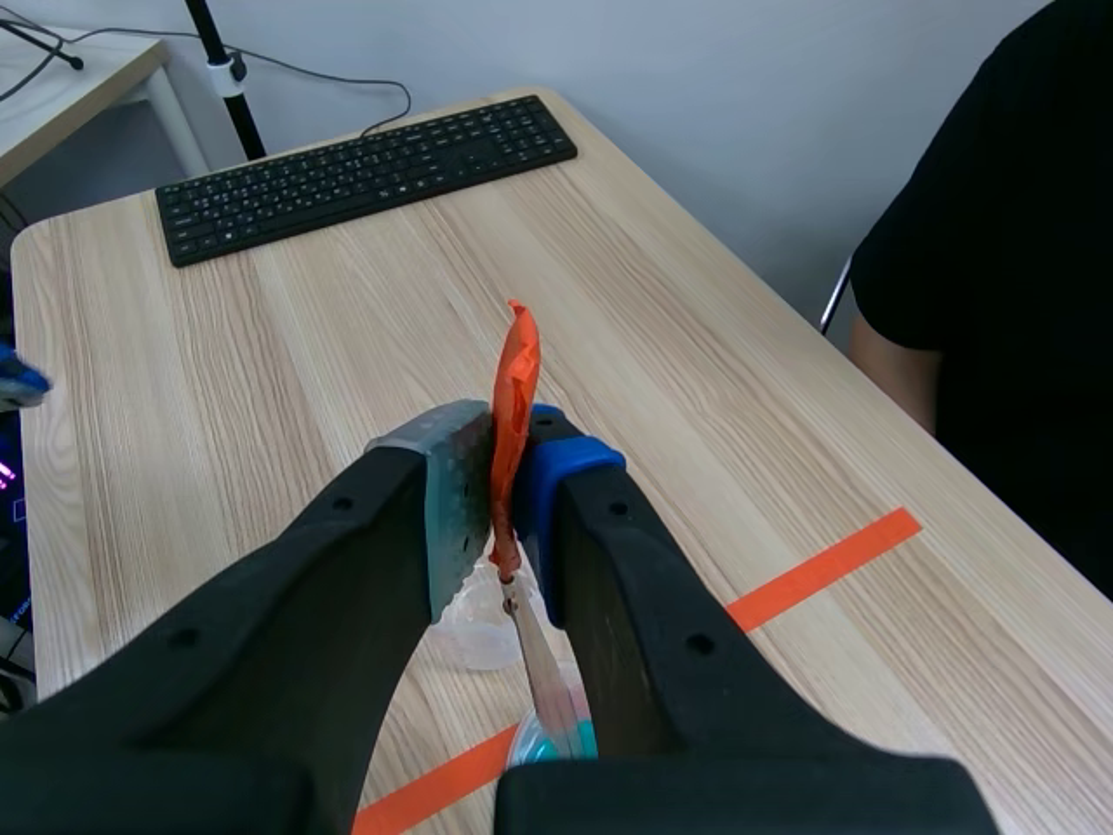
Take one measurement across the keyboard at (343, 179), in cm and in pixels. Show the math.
Actual size ≈ 41.9 cm
Opposite edges: (163, 229), (558, 121)
Size in the image = √((558 − 163)² + (229 − 121)²) = 409 px
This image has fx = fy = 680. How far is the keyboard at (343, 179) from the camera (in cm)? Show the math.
Distance from the camera = focal length × actual size / size in the image = 680 × 41.9 / 409 = 69.7 cm
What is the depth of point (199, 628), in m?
0.07
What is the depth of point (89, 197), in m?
1.01
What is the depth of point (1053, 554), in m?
0.45
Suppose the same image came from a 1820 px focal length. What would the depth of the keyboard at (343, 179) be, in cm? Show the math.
Distance from the camera = focal length × actual size / size in the image = 1820 × 41.9 / 409 = 186.4 cm
